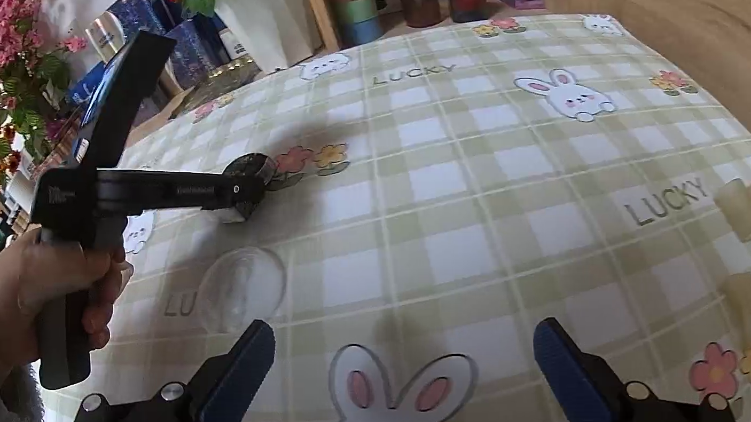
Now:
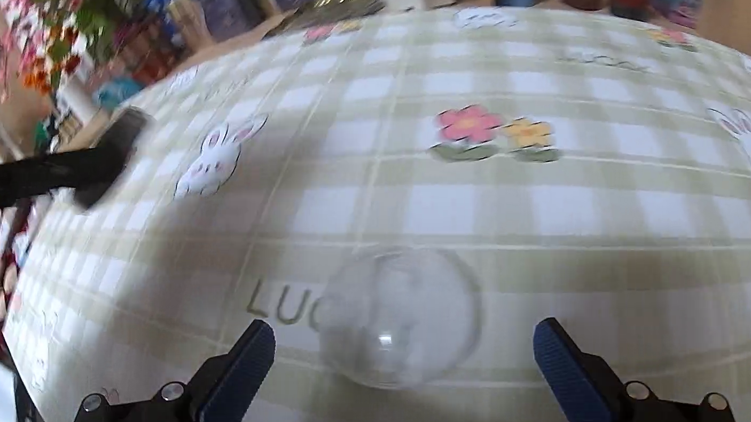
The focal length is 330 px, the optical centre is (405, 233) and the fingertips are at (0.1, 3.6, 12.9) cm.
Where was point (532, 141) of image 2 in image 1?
[330, 160]
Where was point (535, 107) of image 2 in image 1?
[340, 133]
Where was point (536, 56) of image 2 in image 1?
[355, 88]
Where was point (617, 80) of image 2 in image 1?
[420, 86]
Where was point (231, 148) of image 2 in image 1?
[148, 216]
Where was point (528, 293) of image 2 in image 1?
[313, 262]
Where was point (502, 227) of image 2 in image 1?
[299, 225]
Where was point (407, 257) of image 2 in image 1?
[245, 258]
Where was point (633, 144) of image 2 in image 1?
[416, 136]
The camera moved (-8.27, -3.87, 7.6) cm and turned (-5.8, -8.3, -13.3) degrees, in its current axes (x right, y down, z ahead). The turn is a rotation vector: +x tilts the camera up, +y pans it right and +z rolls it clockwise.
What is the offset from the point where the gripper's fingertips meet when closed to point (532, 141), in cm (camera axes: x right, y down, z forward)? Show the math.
Match in image 1: (330, 160)
Lens distortion: too large to triangulate
Estimated depth: about 18.5 cm
Right of the camera: about 7.7 cm
Down from the camera: about -5.6 cm
Offset = (right, down, depth) - fingertips = (7.7, -5.6, 18.5) - (0.1, 3.6, 12.9) = (7.6, -9.2, 5.6) cm
Between the fingers? no
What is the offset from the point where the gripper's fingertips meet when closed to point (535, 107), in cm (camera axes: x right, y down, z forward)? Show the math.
Match in image 1: (340, 133)
Lens distortion: too large to triangulate
Estimated depth: about 20.3 cm
Right of the camera: about 9.0 cm
Down from the camera: about -8.7 cm
Offset = (right, down, depth) - fingertips = (9.0, -8.7, 20.3) - (0.1, 3.6, 12.9) = (8.9, -12.3, 7.4) cm
Between the fingers? no
